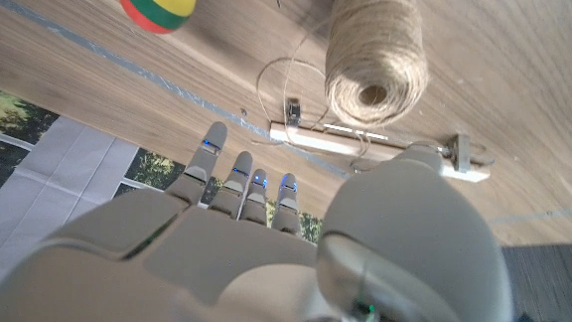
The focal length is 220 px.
Pick the nearer of the spool near <378, 51> and the spot at pixel <531, 64>.
A. the spot at pixel <531, 64>
B. the spool near <378, 51>
B. the spool near <378, 51>
quick check: the spot at pixel <461, 88> or the spot at pixel <171, 22> closer to cam?
A. the spot at pixel <461, 88>
B. the spot at pixel <171, 22>
B. the spot at pixel <171, 22>
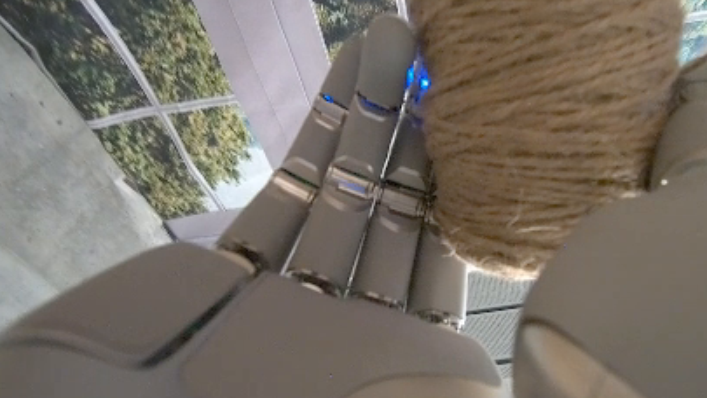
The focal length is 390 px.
Pick the nearer of the spot at pixel <582, 75> and the spot at pixel <435, 205>.
A. the spot at pixel <582, 75>
B. the spot at pixel <435, 205>
A. the spot at pixel <582, 75>
quick check: the spot at pixel <110, 196> or the spot at pixel <508, 84> closer to cam?
A. the spot at pixel <508, 84>
B. the spot at pixel <110, 196>
A. the spot at pixel <508, 84>
